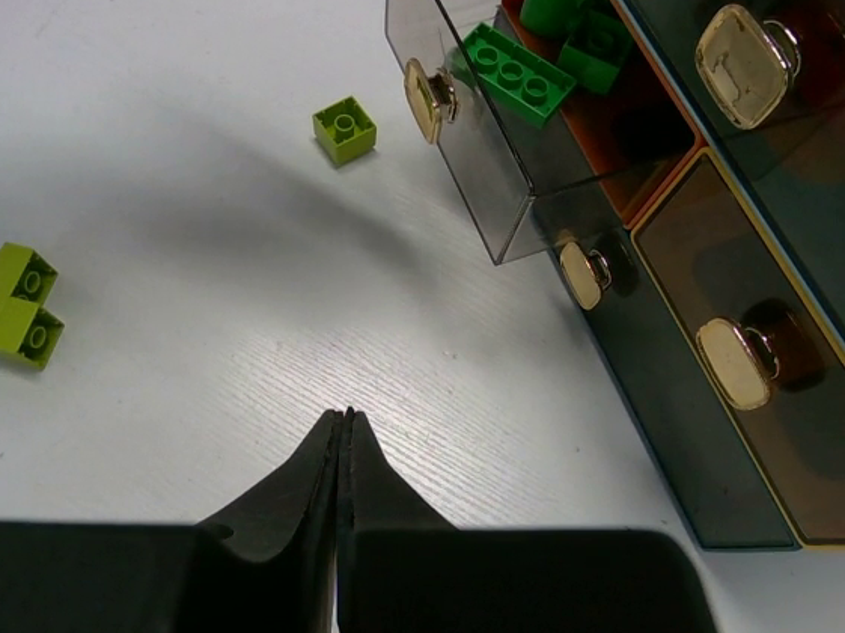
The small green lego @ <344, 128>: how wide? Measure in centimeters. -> Somewhere near 3.8 cm.
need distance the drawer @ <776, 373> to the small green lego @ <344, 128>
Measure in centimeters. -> Close to 28.8 cm.
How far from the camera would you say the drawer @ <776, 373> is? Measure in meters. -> 0.233 m from the camera.
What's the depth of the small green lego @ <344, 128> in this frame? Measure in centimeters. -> 39.3 cm from the camera.
